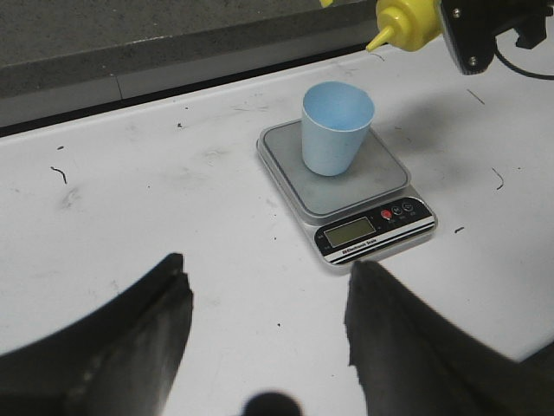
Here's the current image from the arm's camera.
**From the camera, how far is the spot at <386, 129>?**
59.6 cm.

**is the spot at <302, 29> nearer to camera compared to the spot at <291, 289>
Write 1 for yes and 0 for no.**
0

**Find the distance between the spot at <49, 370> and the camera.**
6.4 cm.

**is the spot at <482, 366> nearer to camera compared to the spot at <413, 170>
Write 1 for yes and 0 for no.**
1

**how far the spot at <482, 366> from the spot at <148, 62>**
55.2 cm.

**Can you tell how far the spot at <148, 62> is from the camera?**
54.8 cm.

